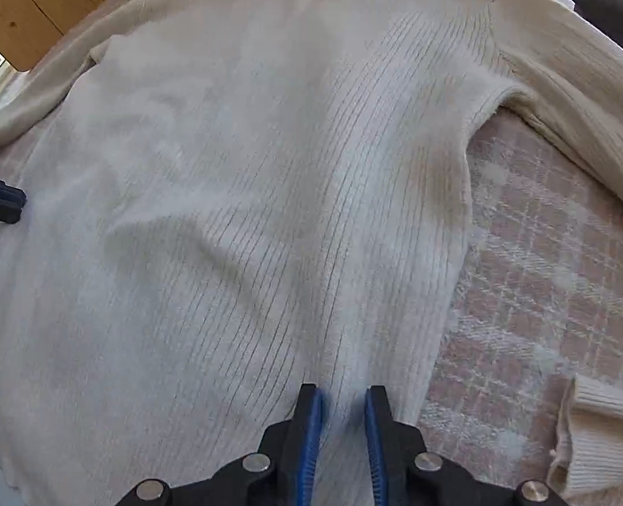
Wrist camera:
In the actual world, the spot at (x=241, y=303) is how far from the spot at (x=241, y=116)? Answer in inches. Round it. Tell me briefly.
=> The estimated distance from the spot at (x=241, y=116) to the spot at (x=241, y=303) is 4 inches.
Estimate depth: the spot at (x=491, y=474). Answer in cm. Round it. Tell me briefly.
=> The estimated depth of the spot at (x=491, y=474) from the camera is 11 centimeters.
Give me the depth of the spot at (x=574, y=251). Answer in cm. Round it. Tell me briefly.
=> The distance from the camera to the spot at (x=574, y=251) is 14 centimeters.
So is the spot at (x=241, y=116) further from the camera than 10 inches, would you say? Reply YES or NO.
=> NO
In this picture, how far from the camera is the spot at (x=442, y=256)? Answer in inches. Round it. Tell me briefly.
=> The distance from the camera to the spot at (x=442, y=256) is 5 inches.
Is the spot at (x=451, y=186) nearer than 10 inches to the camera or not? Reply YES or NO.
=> YES
